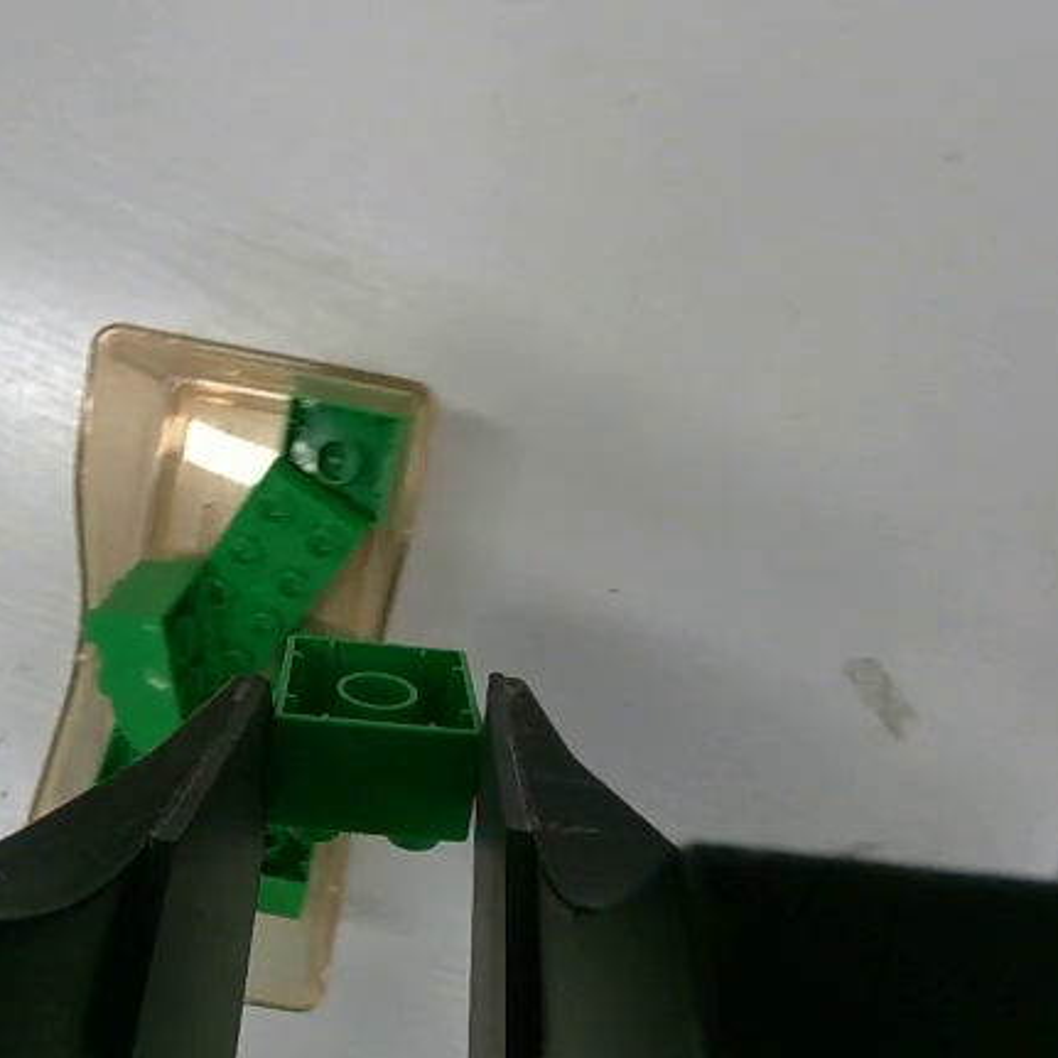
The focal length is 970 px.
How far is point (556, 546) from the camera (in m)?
0.294
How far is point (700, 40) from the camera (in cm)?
27.5
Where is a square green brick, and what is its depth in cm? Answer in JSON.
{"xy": [374, 722], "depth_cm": 14.0}
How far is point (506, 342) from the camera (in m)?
0.285
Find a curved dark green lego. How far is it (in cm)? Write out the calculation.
Pixel: (347, 447)
Endpoints: (290, 410), (398, 473)
Size in the image = sqrt((398 - 290)**2 + (473 - 410)**2) = 125 px
True size ~ 3.4 cm
Distance from the camera = focal length * true size / size in the image = 970 * 3.4 / 125 = 26.4 cm
